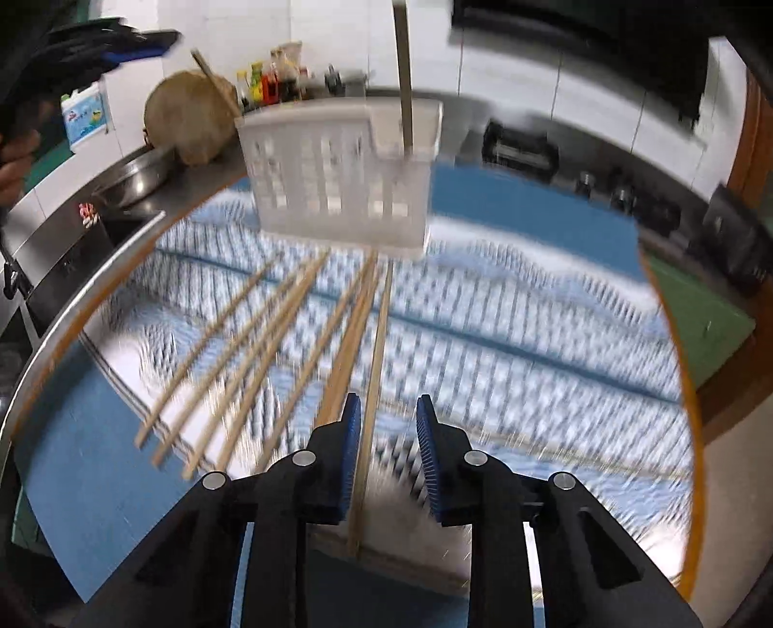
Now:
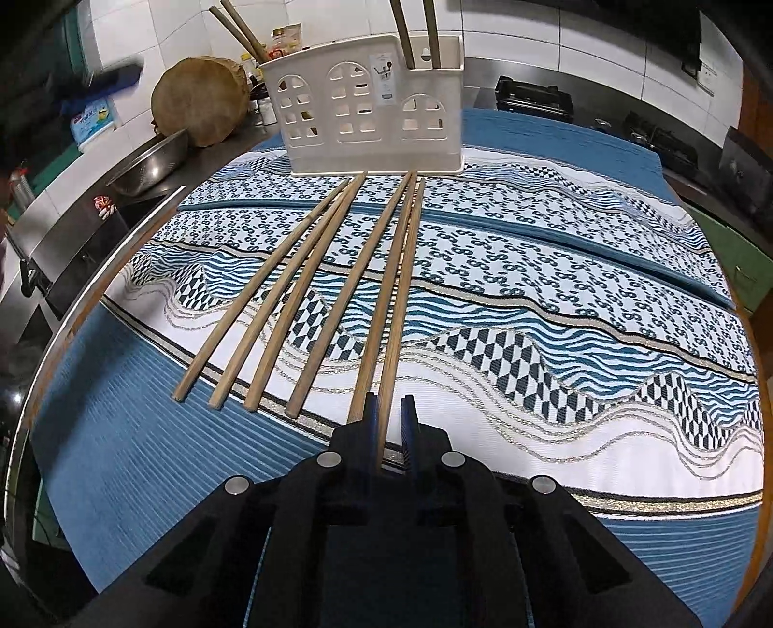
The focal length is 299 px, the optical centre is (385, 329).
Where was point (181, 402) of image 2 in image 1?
[159, 468]
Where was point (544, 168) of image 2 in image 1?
[509, 247]
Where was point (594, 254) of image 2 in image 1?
[536, 358]
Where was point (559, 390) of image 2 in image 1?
hidden
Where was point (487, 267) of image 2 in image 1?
[424, 376]
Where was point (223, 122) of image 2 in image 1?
[210, 143]
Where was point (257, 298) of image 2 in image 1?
[220, 380]
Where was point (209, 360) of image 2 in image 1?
[180, 434]
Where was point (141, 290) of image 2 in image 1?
[118, 339]
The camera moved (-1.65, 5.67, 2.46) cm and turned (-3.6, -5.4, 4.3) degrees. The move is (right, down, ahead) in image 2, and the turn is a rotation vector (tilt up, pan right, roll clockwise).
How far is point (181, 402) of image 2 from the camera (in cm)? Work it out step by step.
Same point in image 1: (159, 468)
Lens distortion: too large to triangulate
Depth ≈ 15.0 cm
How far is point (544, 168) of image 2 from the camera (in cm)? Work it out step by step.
Same point in image 1: (509, 247)
Lens distortion: too large to triangulate
Depth ≈ 25.4 cm
